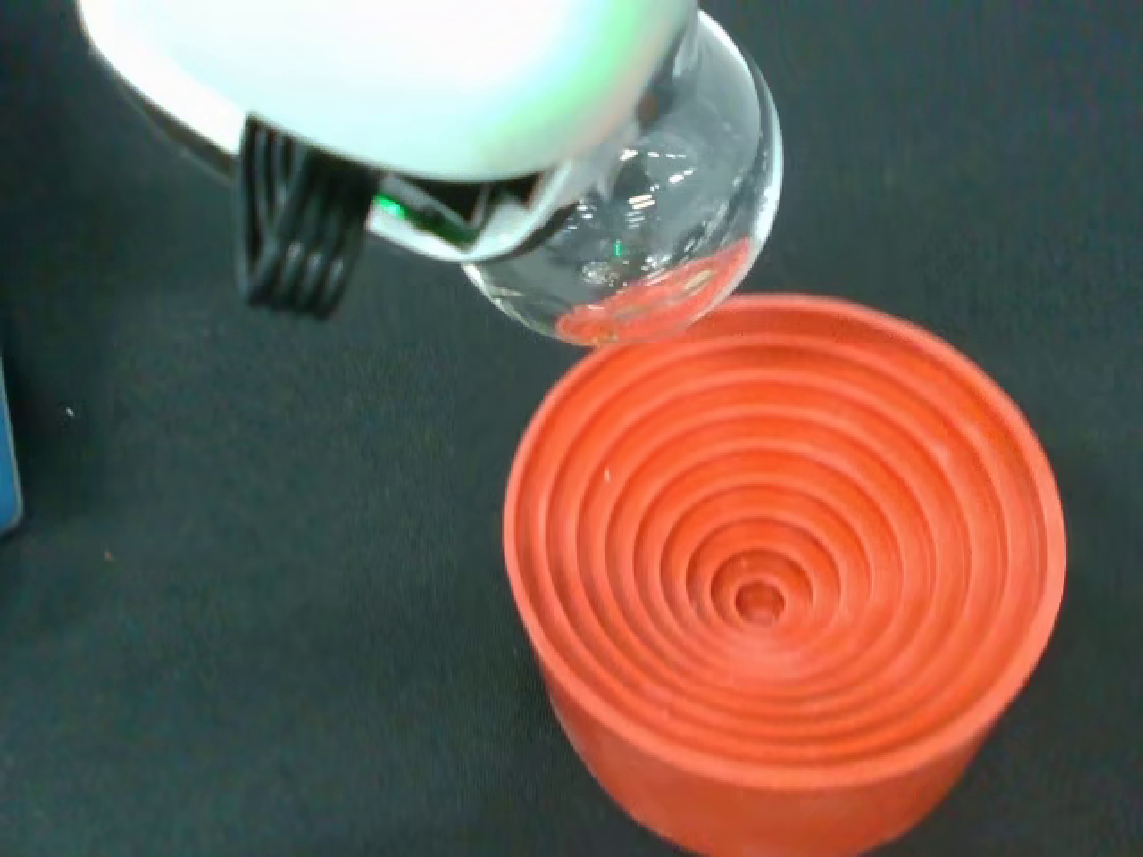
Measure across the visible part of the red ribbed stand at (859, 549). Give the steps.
Actual span: about 9.2 cm
Endpoints: (545, 674), (1051, 474)
Span in pixels = sqrt((1051 - 545)^2 + (674 - 474)^2) = 544 px
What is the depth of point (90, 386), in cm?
28.4
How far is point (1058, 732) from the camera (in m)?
0.215
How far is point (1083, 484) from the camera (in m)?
0.244
